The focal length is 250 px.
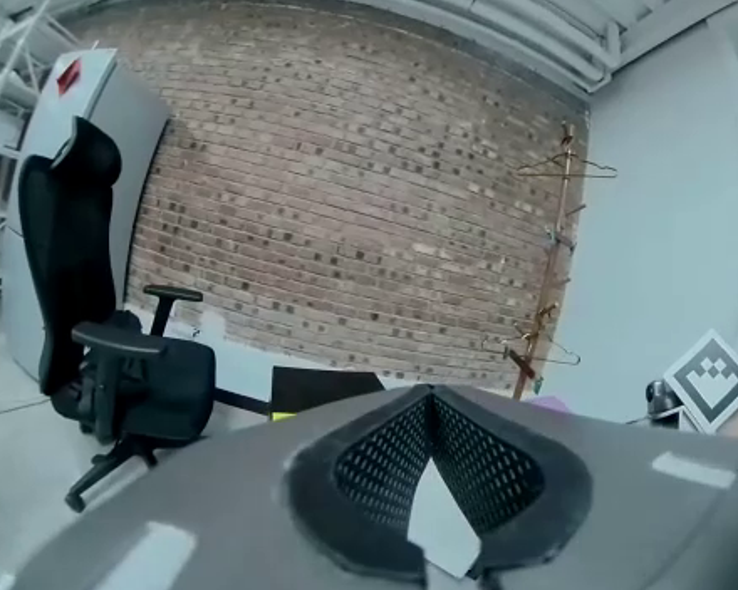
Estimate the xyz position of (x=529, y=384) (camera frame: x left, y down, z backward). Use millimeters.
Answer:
(-1015, 623, -1415)

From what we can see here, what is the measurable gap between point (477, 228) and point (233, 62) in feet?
5.56

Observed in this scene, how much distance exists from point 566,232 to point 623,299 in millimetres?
565

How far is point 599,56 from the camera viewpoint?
0.66 meters

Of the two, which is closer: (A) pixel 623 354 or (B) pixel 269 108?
(A) pixel 623 354

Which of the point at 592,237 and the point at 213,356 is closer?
the point at 213,356

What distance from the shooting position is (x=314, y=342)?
133.3 cm

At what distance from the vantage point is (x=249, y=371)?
133.1 centimetres

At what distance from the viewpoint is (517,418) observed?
0.238 ft

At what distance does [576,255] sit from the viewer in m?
1.25

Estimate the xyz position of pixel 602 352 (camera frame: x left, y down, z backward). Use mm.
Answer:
(-1217, 354, -989)

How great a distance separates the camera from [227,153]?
3.817ft

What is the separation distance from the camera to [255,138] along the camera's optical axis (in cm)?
115.5

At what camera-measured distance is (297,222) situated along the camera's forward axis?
1.23 metres

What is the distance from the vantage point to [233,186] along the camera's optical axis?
3.922 feet

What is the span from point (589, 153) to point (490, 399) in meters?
2.02

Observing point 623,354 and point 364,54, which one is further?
point 364,54

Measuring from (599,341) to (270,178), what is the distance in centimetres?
194.2

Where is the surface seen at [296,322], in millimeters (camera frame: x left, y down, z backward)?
(371, 142, -1315)

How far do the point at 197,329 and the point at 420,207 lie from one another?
4.433 feet

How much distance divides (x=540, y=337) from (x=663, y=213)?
1.01 metres
